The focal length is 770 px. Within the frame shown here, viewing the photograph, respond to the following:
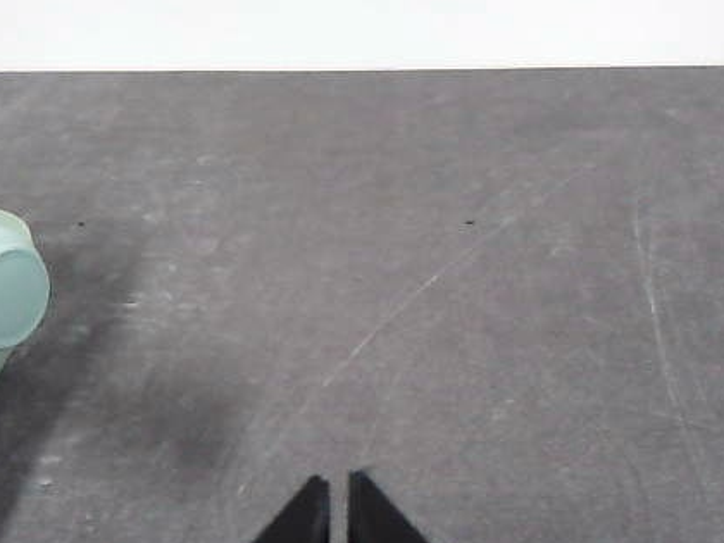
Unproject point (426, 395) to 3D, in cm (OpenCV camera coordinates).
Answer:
(2.7, 5.1, 31.7)

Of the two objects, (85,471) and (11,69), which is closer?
(85,471)

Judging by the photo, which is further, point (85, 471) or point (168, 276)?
point (168, 276)

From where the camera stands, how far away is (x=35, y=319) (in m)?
0.193

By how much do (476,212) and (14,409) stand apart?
10.65 inches

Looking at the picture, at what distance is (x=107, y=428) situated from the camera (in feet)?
0.976

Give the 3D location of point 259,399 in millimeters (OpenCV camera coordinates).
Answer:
(-42, 52, 313)

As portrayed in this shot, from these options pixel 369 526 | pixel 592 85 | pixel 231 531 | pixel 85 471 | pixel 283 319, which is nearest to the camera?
pixel 369 526

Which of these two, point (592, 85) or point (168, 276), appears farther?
point (592, 85)

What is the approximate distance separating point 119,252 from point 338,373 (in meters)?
0.157

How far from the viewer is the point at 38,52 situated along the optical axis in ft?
2.214

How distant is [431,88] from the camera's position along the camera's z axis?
648 millimetres

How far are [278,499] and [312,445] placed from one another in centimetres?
2.9

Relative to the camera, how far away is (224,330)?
0.355 m

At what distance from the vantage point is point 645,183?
493mm

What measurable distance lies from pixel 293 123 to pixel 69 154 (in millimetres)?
160

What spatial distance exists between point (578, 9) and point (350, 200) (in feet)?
1.043

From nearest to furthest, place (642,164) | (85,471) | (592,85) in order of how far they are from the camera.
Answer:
(85,471), (642,164), (592,85)

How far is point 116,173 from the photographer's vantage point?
1.648 feet

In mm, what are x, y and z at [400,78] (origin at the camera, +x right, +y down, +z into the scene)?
(33, -163, 671)

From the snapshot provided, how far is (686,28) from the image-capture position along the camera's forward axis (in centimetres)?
67.1

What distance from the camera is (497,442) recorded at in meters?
0.294

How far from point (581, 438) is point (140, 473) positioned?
6.53 inches
